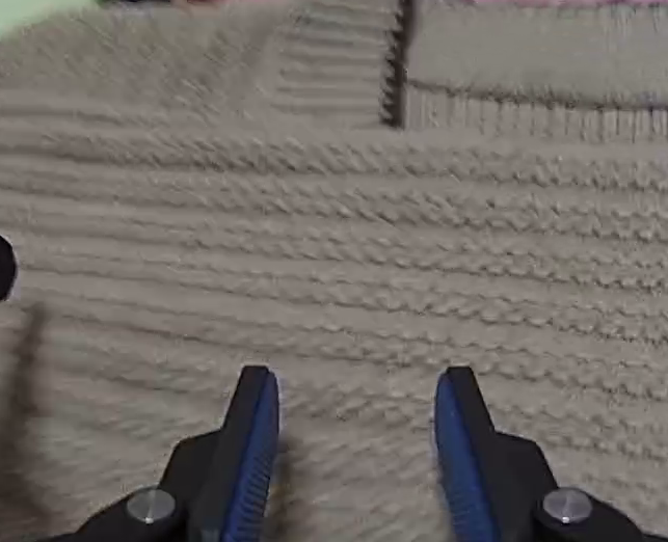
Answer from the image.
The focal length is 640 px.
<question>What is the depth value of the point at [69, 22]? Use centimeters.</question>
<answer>Somewhere near 22.0 cm.</answer>
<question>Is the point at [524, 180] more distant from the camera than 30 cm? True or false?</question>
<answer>False</answer>
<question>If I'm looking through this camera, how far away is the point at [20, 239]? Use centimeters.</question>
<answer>Its depth is about 18.9 cm.</answer>
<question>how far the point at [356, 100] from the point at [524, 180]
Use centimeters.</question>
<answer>Approximately 6.9 cm.</answer>
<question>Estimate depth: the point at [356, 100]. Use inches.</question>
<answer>That's 8.3 in.</answer>
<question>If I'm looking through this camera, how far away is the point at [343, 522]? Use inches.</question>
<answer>Approximately 5.3 in.</answer>
